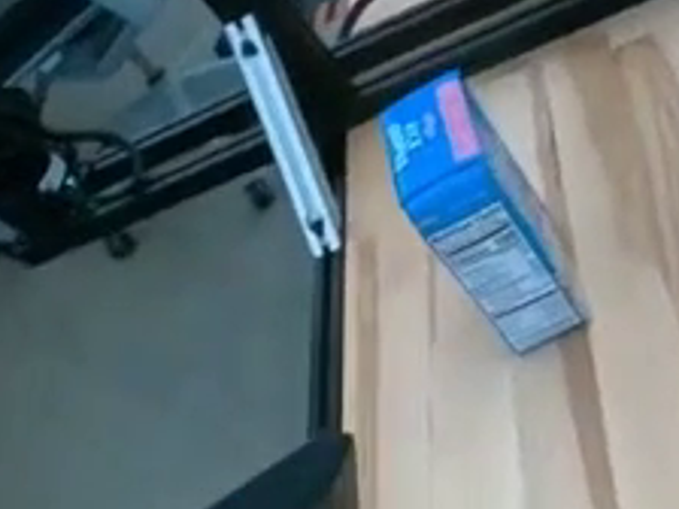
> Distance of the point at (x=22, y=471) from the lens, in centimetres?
~214.0 cm
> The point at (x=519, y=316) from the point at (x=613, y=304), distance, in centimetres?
~5.2 cm
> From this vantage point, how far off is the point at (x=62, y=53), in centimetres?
~211.8 cm
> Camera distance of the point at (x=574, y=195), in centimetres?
~54.2 cm
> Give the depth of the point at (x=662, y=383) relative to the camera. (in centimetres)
~43.9 cm
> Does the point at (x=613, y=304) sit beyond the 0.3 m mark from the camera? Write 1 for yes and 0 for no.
1
